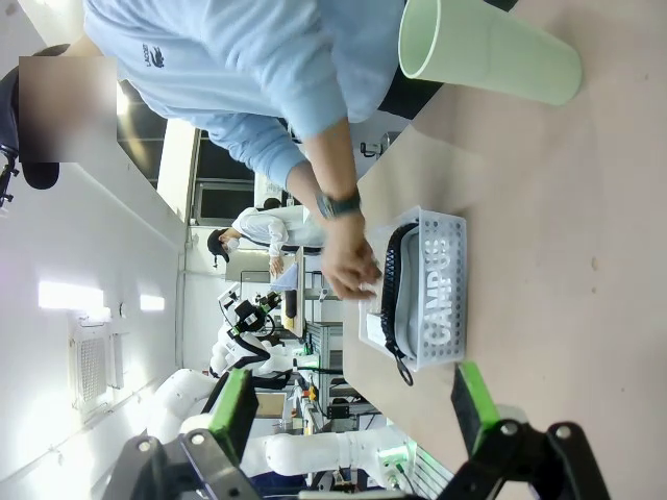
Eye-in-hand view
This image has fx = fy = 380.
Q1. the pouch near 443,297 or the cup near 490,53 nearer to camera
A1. The cup.

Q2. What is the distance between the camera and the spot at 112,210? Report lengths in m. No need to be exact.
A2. 3.16 metres.

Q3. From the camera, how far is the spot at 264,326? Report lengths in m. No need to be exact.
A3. 1.07 metres.

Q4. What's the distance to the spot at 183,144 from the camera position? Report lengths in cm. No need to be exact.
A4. 560 centimetres.

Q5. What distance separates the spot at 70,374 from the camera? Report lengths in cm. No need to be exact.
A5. 229 centimetres.

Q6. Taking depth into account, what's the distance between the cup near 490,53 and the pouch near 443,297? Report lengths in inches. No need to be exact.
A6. 12 inches.

